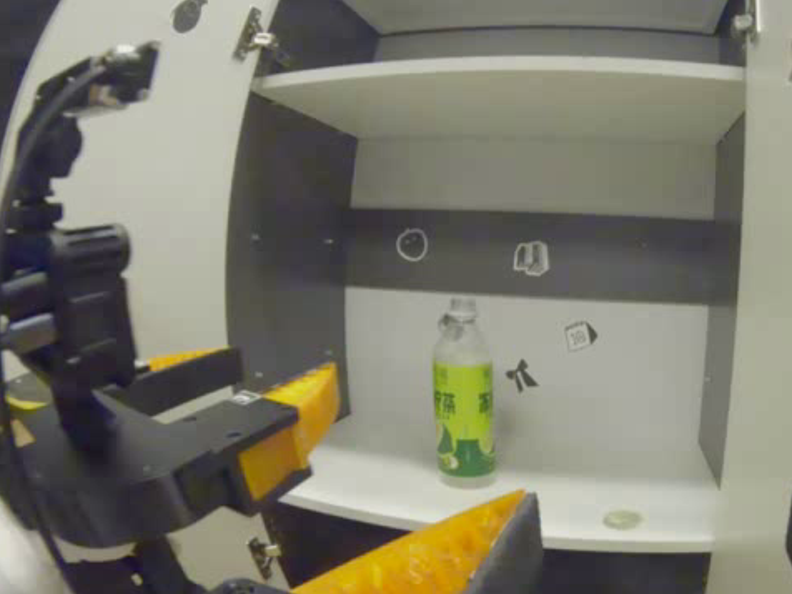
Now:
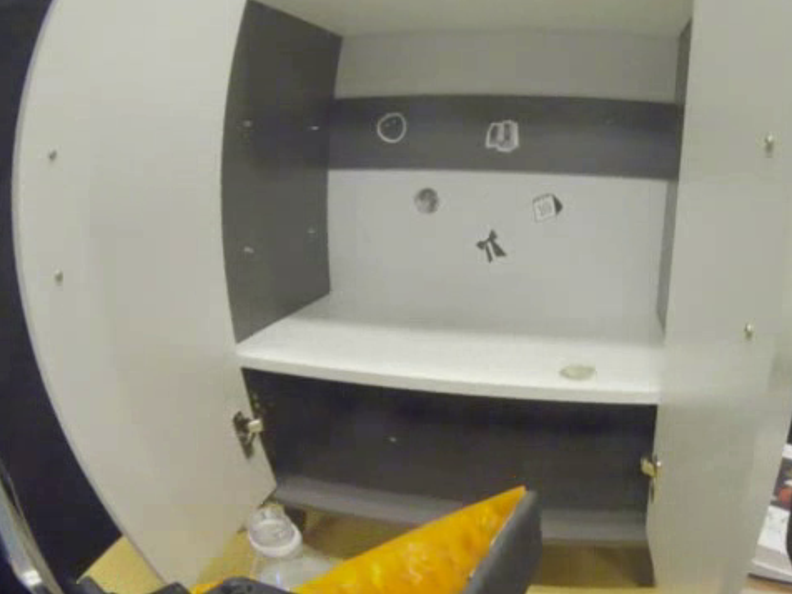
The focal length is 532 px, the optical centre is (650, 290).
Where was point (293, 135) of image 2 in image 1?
[306, 247]
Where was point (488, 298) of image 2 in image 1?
[521, 435]
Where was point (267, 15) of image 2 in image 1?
[272, 111]
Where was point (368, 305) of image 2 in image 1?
[393, 440]
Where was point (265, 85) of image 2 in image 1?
[272, 194]
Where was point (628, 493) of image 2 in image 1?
out of view
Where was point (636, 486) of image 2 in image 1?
out of view
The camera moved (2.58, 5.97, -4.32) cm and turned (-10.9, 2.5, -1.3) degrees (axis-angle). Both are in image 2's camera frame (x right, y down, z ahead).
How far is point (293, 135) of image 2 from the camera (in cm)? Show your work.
Same point in image 1: (306, 247)
Lens distortion: too large to triangulate
Estimated depth: about 53.6 cm
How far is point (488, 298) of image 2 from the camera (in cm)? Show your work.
Same point in image 1: (521, 435)
Lens distortion: too large to triangulate
Estimated depth: about 71.7 cm
